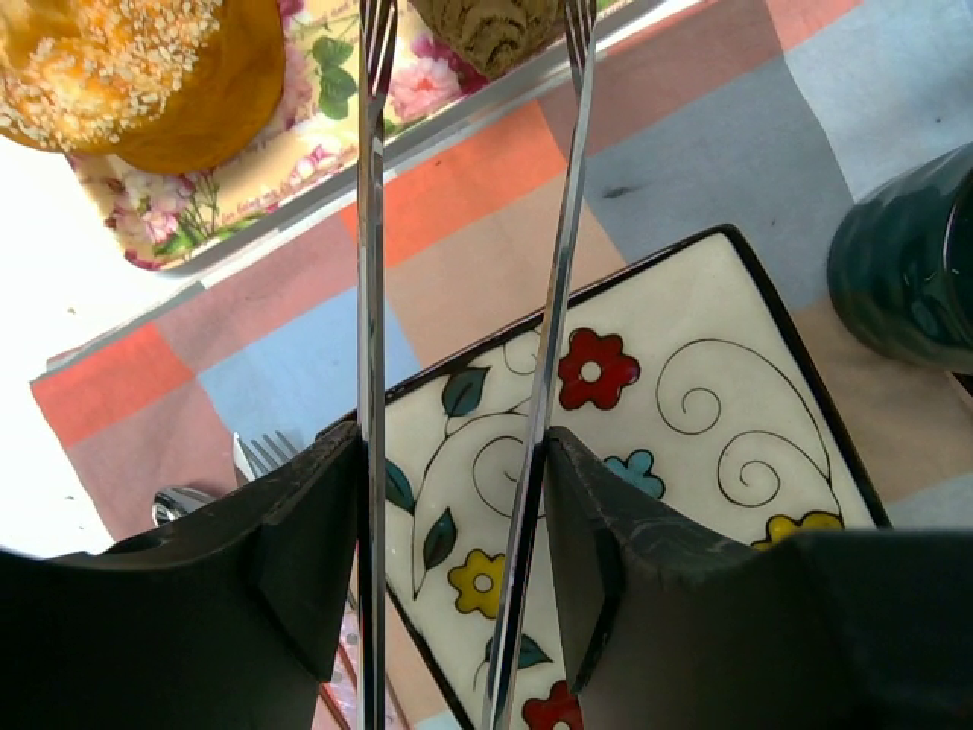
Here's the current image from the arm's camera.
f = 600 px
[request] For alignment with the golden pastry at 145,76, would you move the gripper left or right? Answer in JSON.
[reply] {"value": "left"}
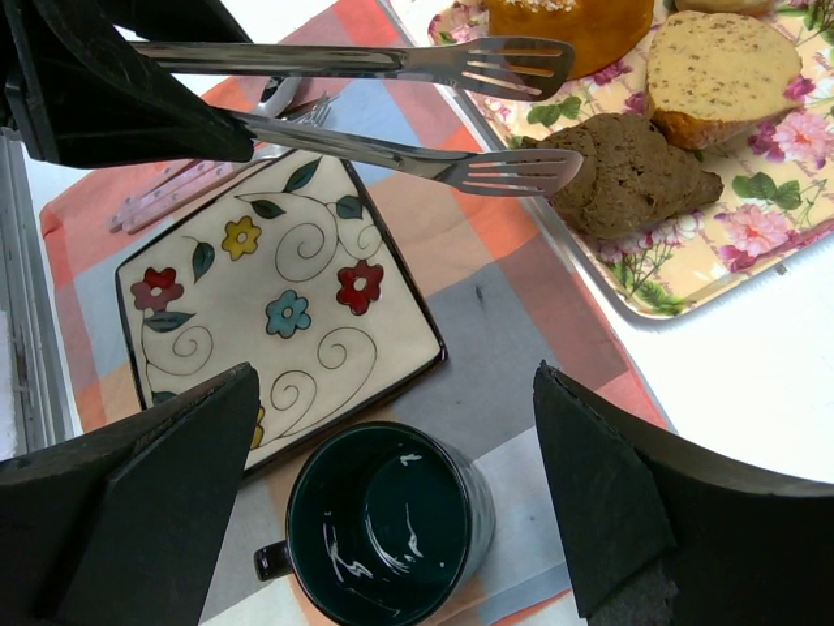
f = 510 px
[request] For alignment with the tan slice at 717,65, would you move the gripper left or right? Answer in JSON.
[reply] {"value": "right"}
